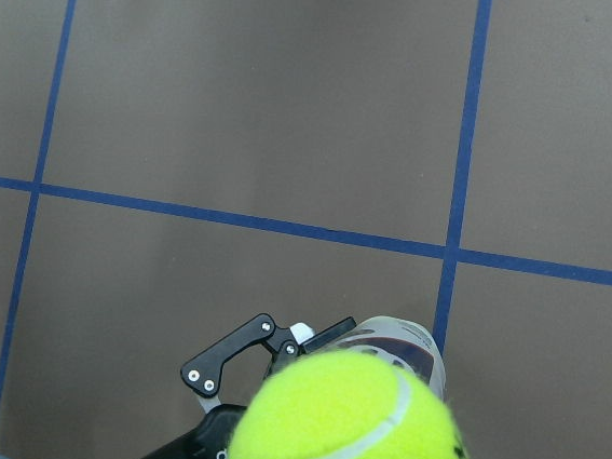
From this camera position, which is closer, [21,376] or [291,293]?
[291,293]

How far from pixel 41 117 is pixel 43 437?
12.32 inches

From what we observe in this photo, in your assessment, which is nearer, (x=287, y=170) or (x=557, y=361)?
(x=557, y=361)

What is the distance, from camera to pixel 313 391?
5.78 inches

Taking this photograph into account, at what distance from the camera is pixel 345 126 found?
1.348 ft

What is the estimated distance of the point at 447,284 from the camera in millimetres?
380

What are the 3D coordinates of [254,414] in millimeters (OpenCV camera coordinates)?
(-16, 57, 153)

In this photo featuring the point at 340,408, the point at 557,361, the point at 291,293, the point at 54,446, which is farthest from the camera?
the point at 54,446

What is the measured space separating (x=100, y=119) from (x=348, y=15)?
25.3cm

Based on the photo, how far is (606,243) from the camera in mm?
353

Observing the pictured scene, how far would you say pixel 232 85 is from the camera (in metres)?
0.443

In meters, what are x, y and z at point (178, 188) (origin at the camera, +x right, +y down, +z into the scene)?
(-0.116, -0.037, 0.451)

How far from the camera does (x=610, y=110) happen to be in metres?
0.358

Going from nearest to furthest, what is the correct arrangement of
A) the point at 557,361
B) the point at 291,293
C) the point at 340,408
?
the point at 340,408, the point at 557,361, the point at 291,293

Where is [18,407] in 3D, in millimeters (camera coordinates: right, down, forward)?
(-279, 173, 482)

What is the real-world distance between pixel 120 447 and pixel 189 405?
8.1 centimetres

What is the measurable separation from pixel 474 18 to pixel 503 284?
0.207 metres

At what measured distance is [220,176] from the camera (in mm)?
440

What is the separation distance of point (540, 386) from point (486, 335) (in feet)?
0.162

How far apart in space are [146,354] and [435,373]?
26.9cm

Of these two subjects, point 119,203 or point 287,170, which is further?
point 119,203

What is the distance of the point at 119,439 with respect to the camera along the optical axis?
0.449m

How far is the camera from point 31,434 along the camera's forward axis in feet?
1.559
